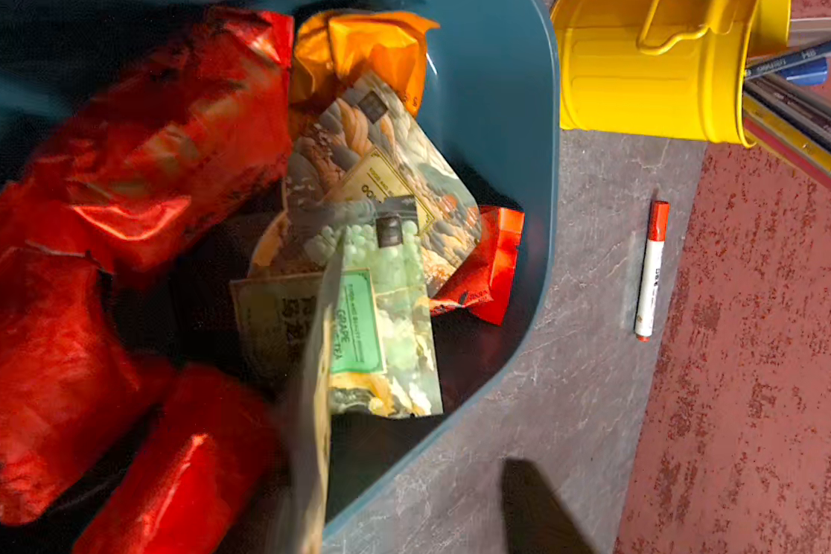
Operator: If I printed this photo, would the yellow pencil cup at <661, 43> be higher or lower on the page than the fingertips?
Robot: The yellow pencil cup at <661, 43> is higher in the photo.
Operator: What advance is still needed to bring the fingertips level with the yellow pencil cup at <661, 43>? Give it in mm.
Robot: I'd say 207 millimeters.
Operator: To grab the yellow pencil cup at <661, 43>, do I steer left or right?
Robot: Hmm, right.
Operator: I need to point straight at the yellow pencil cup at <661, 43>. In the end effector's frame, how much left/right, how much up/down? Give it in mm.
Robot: The gripper should go 136 millimeters right and 39 millimeters up.
